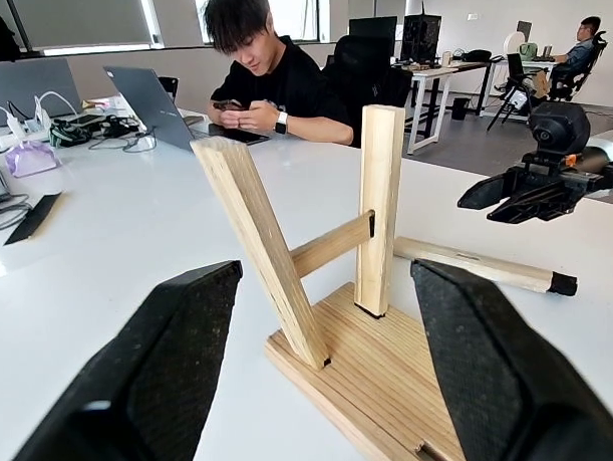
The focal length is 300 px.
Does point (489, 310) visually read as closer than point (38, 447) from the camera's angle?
No

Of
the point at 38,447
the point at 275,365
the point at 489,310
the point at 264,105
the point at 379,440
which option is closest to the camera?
the point at 38,447

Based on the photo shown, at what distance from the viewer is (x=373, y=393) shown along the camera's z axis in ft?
0.816

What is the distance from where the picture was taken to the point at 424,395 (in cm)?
24.5

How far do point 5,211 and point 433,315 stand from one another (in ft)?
2.740

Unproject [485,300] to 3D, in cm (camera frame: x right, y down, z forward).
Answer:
(3.9, 1.5, 6.4)

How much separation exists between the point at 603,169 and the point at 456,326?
1.256 ft

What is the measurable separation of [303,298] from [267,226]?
0.237ft

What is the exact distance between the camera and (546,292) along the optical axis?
1.215ft

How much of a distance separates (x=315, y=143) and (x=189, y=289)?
0.946 metres

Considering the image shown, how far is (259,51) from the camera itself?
3.014 feet

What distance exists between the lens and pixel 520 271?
374 millimetres

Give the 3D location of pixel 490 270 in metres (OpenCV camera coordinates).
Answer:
(0.240, 0.053, 0.388)

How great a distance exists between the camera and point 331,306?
13.35 inches

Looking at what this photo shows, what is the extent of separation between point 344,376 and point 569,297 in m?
0.311

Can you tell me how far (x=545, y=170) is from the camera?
1.056 feet

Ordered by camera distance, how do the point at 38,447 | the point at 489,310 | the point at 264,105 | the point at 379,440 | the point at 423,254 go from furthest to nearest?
the point at 264,105, the point at 423,254, the point at 379,440, the point at 489,310, the point at 38,447

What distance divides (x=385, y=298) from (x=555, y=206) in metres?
0.199

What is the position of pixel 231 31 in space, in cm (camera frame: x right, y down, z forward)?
(-20.5, -54.2, 87.4)

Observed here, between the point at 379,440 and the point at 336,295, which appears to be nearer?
the point at 379,440

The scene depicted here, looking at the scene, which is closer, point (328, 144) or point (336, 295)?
point (336, 295)

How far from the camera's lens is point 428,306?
0.085 meters

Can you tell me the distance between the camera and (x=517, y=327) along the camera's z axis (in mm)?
57
